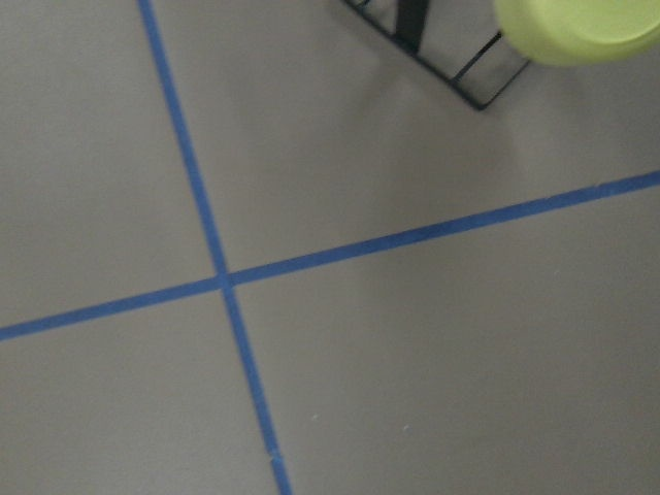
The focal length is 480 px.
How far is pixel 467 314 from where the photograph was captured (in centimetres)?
34.1

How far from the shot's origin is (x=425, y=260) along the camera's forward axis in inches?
13.41

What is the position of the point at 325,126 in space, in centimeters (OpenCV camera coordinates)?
(-0.4, -8.8, 34.0)

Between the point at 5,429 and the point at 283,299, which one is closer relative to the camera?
the point at 283,299

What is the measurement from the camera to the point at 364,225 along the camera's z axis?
34.2cm

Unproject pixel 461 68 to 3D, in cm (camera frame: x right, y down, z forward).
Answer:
(8.9, -12.4, 32.7)

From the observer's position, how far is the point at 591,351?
0.335 metres

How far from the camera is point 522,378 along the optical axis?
0.340m

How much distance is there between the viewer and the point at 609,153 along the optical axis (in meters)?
0.327

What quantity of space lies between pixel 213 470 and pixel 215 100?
275 millimetres

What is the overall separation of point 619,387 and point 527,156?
174mm

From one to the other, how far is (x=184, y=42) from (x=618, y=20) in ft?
0.909

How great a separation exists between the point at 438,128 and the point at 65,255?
291mm

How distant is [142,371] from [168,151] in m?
0.166

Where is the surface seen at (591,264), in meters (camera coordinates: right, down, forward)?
(0.181, 0.010, 0.332)

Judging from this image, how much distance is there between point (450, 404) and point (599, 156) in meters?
0.202

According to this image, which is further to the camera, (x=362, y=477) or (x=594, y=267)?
(x=362, y=477)

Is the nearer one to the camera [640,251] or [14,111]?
[640,251]

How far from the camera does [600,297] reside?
33.3 cm

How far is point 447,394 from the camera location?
1.132 ft

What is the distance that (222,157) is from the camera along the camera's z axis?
13.69 inches
